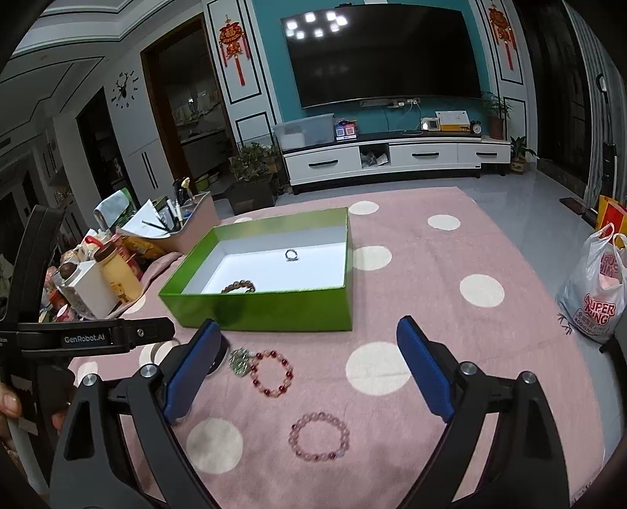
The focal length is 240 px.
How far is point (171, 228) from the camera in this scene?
56.5cm

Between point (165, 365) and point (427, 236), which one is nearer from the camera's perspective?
point (165, 365)

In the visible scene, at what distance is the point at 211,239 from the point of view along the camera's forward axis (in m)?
0.46

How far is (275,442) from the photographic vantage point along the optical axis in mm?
183

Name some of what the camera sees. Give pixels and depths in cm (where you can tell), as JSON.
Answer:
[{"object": "yellow bottle", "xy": [117, 269], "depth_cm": 40.1}, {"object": "red bead bracelet", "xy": [272, 373]}, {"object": "plastic bag", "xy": [595, 289]}, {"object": "green box", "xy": [258, 309], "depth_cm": 28.2}, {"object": "brown bead bracelet", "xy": [237, 286]}, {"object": "small ring", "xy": [291, 255]}]

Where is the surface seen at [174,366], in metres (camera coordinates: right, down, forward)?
(-0.051, 0.042, 0.073)

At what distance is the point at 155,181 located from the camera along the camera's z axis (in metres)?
2.44

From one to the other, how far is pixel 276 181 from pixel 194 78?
3.11 meters

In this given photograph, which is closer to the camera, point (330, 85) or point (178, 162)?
point (330, 85)

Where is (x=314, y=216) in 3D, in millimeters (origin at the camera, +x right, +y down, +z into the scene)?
(7, -67, 427)

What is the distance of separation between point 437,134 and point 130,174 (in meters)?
3.51

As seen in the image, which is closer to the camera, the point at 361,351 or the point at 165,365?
the point at 165,365

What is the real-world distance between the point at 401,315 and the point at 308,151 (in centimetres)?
174.1

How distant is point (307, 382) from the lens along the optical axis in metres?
0.24

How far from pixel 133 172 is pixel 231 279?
10.244 ft

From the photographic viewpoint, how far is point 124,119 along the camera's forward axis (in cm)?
195.3

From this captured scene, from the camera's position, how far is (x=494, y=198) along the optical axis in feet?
4.45

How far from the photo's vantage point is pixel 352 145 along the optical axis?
1713 millimetres
